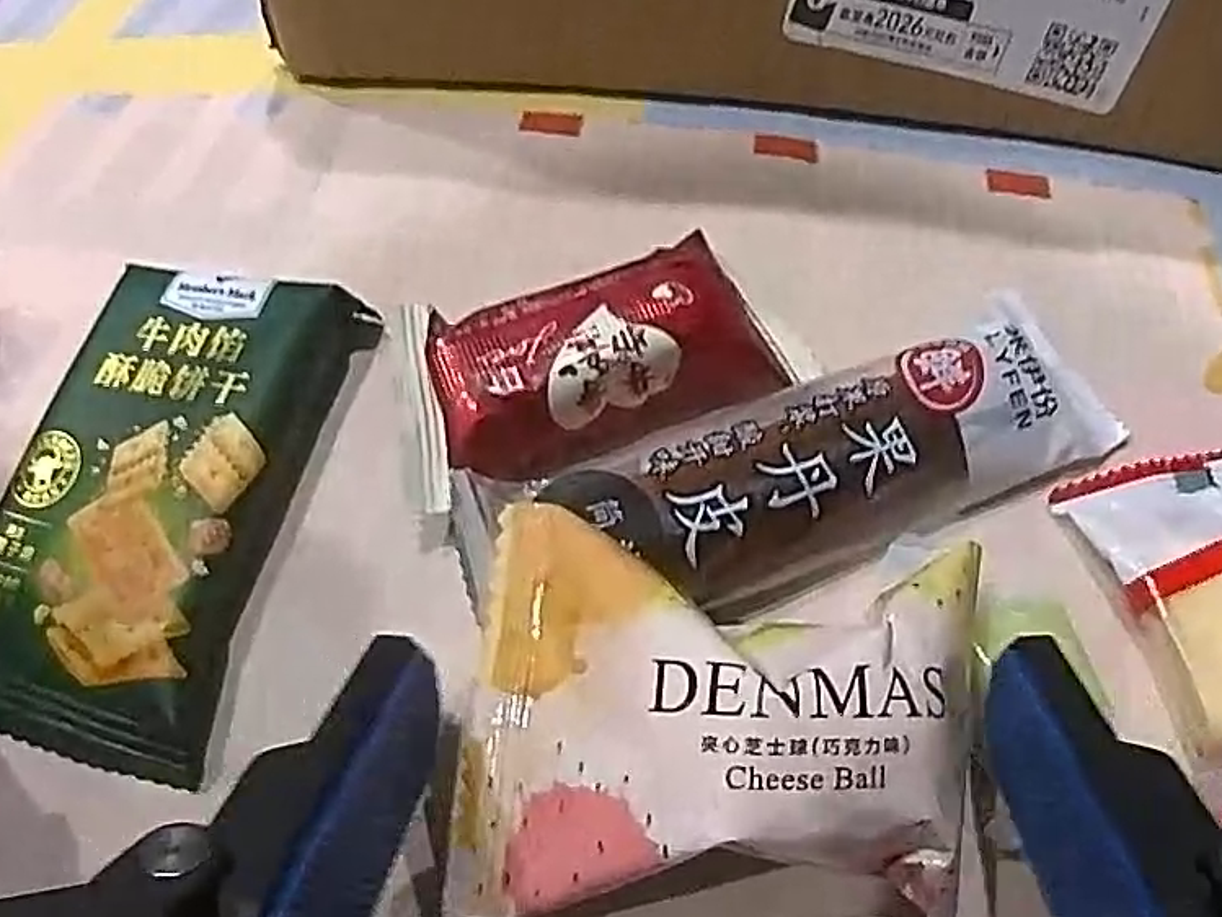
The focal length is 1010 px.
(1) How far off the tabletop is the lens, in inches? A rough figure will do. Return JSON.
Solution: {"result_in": 5}
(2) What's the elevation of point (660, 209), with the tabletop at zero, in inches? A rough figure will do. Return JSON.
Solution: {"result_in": 0}
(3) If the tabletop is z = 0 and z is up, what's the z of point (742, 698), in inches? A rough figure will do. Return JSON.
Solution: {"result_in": 1}
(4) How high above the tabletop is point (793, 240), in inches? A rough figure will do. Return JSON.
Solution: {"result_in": 0}
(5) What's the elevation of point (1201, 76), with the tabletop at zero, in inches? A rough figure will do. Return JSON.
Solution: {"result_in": 1}
